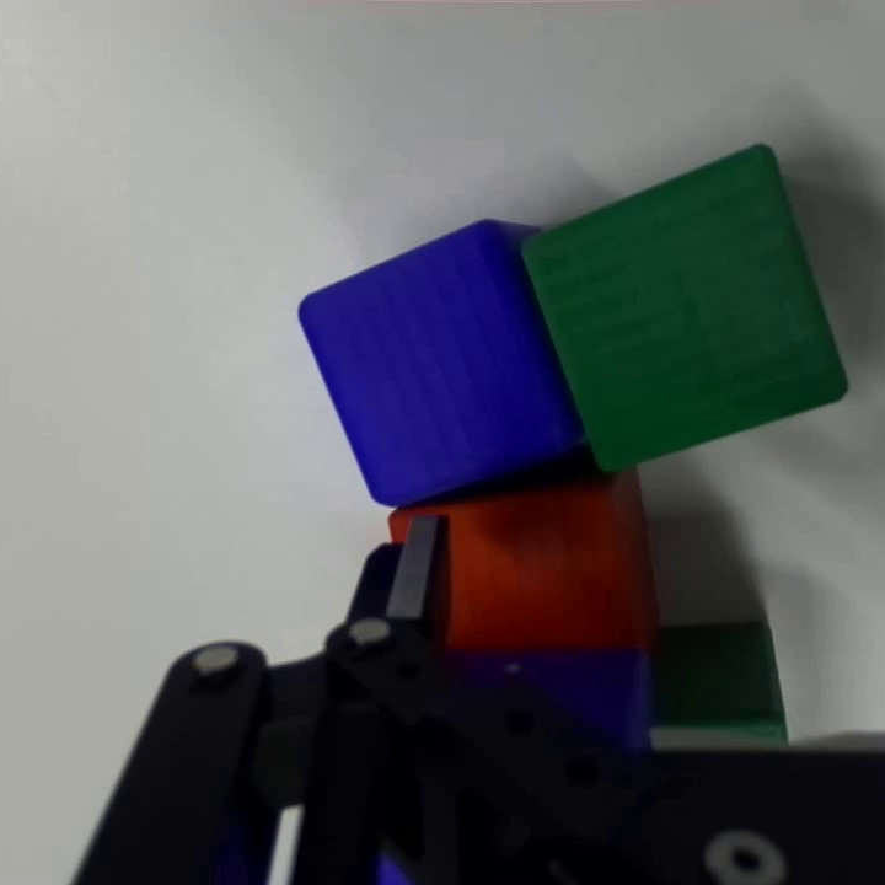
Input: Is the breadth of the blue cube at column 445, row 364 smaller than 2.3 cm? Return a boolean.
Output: False
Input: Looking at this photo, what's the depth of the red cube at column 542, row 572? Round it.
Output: About 18 cm.
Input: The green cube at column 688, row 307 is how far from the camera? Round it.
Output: 16 cm, roughly.
